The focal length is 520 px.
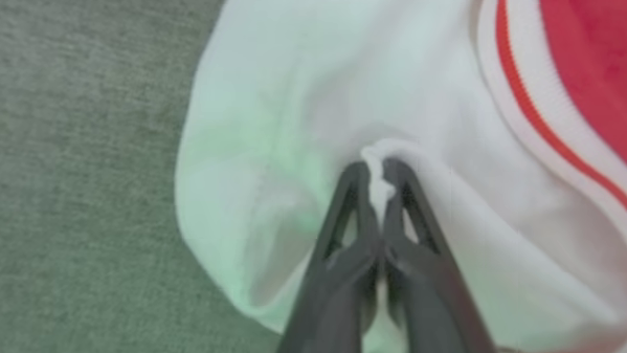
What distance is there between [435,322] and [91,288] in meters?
0.076

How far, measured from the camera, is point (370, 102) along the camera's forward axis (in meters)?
0.107

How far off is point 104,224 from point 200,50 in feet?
0.130

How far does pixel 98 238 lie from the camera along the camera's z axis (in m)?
0.111

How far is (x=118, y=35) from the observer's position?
3.96 inches

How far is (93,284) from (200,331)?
2.4 centimetres

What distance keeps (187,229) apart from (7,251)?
3.4 centimetres

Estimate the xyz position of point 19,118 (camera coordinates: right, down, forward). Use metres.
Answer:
(-0.055, -0.011, 0.103)

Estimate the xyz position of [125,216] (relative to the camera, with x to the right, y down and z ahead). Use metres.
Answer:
(-0.037, 0.008, 0.111)

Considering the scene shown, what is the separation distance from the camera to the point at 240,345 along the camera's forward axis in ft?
0.401

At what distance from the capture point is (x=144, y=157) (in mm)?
108

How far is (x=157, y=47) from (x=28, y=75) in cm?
2.3

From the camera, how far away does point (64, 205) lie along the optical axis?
10.9 cm

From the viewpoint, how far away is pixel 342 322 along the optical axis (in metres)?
0.069

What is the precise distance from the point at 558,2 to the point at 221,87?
0.257 feet

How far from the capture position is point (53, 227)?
0.110 meters

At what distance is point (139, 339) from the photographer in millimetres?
119

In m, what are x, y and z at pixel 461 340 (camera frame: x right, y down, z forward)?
(0.018, 0.020, 0.065)
